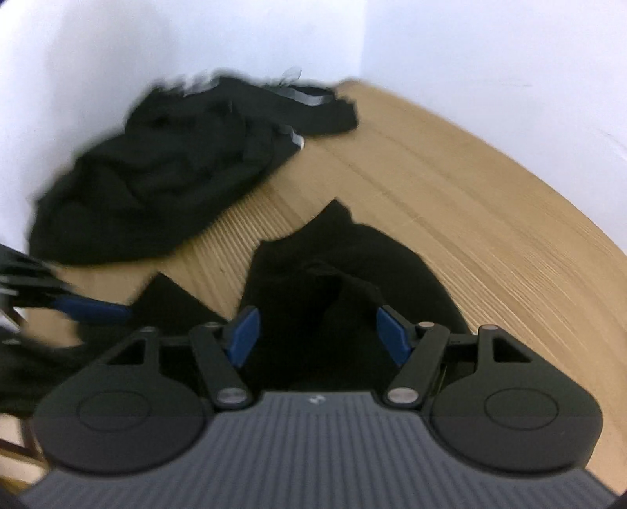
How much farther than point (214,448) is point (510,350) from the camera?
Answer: Something like 3.3 centimetres.
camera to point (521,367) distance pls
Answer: 6.3 centimetres.
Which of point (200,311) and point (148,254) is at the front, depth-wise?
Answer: Point (200,311) is closer to the camera.
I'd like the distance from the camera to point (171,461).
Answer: 4.0 centimetres from the camera.
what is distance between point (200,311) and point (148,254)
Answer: The distance is about 13.0 centimetres.
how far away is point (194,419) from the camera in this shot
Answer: Roughly 5.1 centimetres from the viewpoint.
